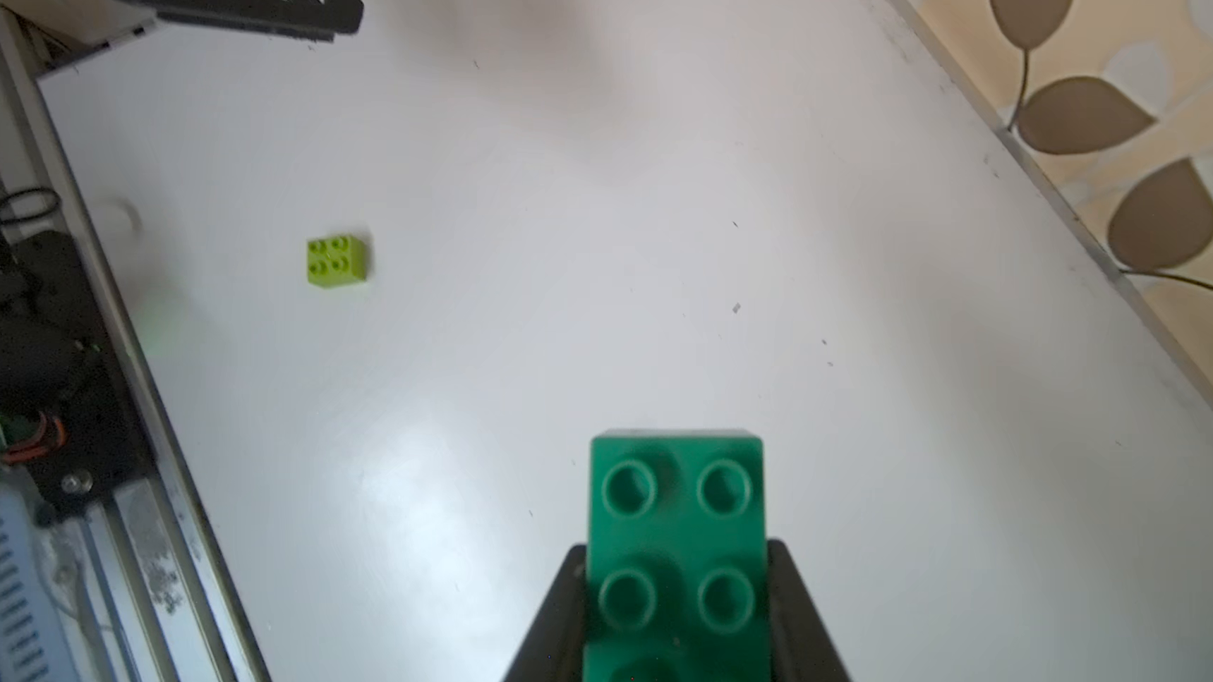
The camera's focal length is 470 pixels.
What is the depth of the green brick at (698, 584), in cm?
7.7
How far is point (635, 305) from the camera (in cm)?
39.2
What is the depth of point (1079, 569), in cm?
36.5
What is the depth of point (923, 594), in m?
0.354
